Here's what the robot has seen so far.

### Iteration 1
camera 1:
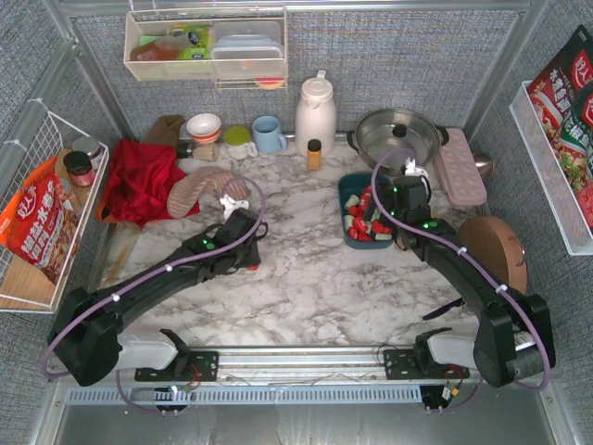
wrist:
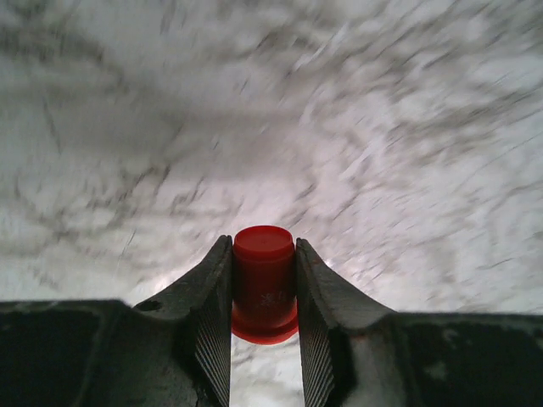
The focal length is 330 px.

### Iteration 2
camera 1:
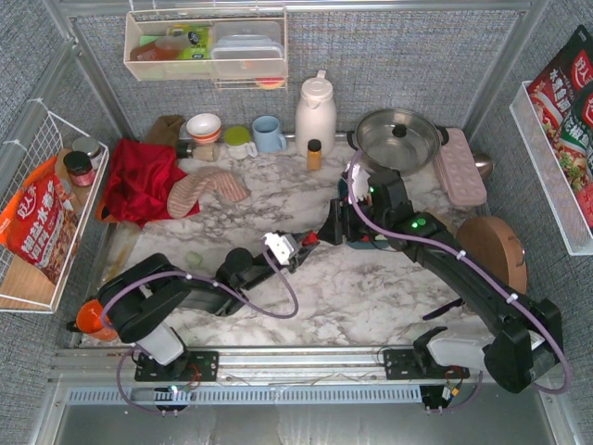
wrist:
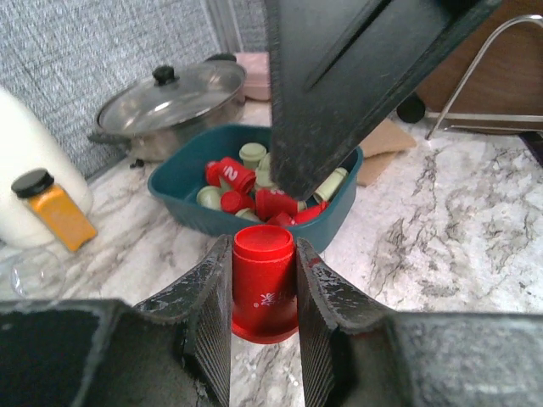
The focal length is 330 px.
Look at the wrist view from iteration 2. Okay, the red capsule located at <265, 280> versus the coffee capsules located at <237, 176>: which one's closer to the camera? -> the red capsule
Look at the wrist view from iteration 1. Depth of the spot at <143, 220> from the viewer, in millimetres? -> 225 mm
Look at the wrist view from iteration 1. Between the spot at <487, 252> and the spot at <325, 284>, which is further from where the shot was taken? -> the spot at <487, 252>
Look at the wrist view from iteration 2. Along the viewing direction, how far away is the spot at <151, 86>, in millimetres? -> 598 mm
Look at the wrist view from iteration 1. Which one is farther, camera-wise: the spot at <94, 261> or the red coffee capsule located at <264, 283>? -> the spot at <94, 261>
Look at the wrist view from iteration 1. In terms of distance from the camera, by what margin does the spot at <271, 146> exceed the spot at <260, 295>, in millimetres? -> 103 mm
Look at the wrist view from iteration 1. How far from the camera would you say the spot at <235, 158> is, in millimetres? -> 228 mm
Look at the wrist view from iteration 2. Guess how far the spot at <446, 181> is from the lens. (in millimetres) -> 395 mm
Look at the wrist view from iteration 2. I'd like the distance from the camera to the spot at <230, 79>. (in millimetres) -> 604 mm
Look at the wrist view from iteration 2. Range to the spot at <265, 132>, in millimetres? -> 449 mm
